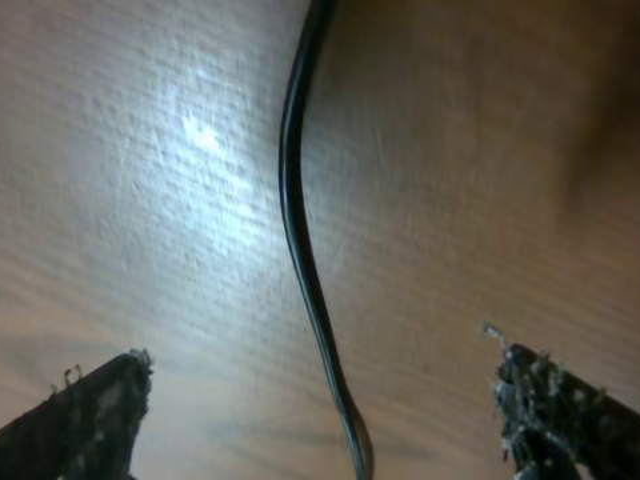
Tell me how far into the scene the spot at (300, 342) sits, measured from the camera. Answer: It's roughly 165 mm from the lens.
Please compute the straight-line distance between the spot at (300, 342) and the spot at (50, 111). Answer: I get 112 mm.
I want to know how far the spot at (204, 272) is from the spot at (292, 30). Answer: Roughly 85 mm.
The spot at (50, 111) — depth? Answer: Roughly 122 mm.
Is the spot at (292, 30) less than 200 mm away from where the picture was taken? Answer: Yes.
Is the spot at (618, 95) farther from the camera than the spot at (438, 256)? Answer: No.
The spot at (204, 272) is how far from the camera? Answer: 150 mm or so.
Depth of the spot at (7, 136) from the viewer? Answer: It's roughly 128 mm from the lens.
